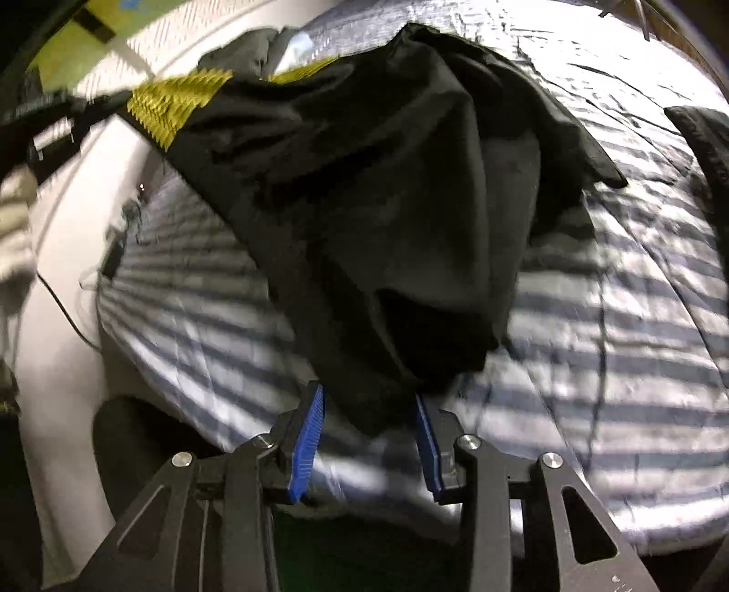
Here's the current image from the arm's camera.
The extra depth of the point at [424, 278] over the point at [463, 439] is 0.03 m.
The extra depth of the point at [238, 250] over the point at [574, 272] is 0.10 m.
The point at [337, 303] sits 0.12 m from the camera.
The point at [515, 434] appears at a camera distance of 0.10 m.
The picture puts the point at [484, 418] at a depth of 0.11 m.
